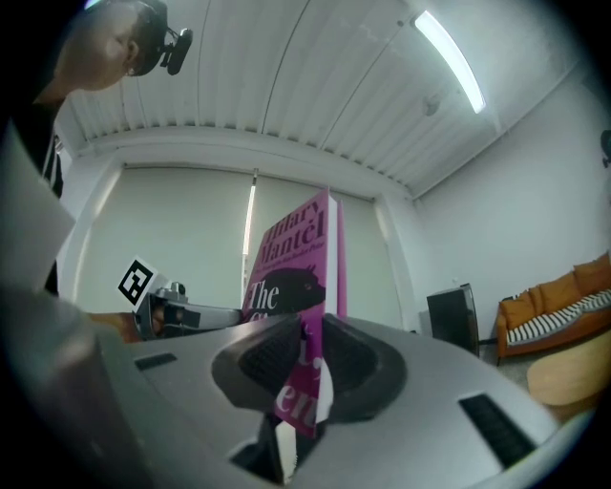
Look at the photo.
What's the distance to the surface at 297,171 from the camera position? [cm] 158.9 centimeters from the camera.
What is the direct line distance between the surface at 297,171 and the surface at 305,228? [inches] Estimated: 65.7 inches.
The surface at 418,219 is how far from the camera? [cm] The depth is 221.5 centimeters.
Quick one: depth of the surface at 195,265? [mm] About 926 millimeters.
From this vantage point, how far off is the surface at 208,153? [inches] I'd estimate 46.6 inches.
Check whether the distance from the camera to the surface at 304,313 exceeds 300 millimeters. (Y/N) N
